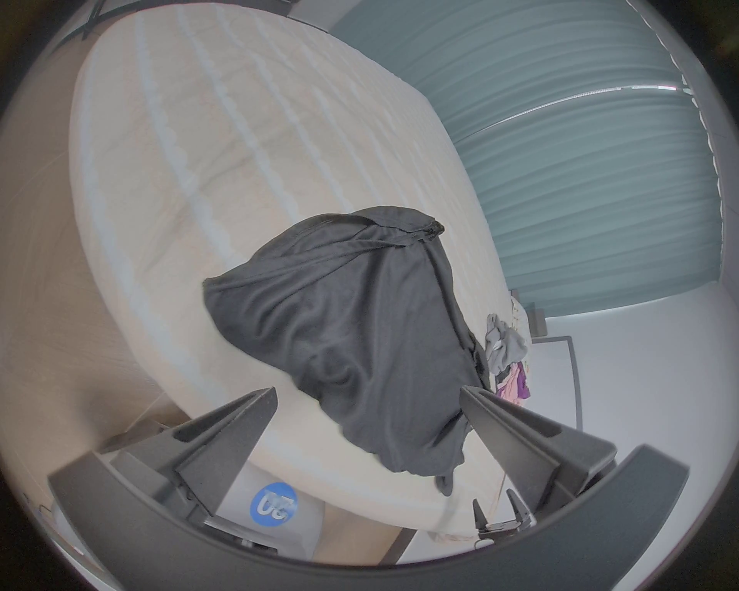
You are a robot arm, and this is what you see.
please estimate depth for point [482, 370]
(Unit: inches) 17.6 inches
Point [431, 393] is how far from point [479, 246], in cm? 67.5 centimetres
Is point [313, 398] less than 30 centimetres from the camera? yes
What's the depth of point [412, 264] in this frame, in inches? 12.3 inches
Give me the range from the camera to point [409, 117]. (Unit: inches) 19.8 inches
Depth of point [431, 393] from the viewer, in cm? 30.3 centimetres
